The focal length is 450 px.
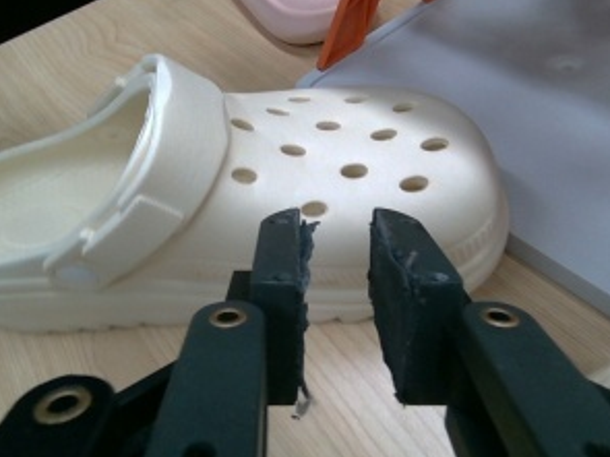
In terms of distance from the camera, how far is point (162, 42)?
36.7cm

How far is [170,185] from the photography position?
0.454 feet

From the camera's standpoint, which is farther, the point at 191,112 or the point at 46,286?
the point at 46,286

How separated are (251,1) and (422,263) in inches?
13.38

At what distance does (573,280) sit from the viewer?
0.191m

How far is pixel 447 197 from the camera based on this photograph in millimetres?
155

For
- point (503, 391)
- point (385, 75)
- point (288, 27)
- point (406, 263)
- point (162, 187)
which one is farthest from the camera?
point (288, 27)

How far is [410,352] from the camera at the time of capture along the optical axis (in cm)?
7.7

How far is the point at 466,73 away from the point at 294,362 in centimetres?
25.8

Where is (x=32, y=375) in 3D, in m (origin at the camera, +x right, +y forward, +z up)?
(-0.126, 0.205, -0.068)

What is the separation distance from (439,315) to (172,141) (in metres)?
0.096

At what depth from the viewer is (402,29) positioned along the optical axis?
31.6cm

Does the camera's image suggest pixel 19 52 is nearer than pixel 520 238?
No

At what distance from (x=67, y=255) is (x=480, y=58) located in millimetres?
263

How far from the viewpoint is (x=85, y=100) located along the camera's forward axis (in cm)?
33.2

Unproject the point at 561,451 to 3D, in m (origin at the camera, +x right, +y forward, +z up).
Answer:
(0.027, 0.047, -0.023)

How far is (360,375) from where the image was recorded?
186mm

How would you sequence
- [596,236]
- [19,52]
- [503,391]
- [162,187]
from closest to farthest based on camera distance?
[503,391], [162,187], [596,236], [19,52]

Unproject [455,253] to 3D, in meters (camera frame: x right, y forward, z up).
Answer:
(0.054, 0.163, -0.009)

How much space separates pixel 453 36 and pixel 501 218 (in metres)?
0.187

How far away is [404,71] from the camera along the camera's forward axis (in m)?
0.289

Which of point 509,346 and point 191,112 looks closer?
point 509,346

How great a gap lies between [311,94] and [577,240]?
134mm
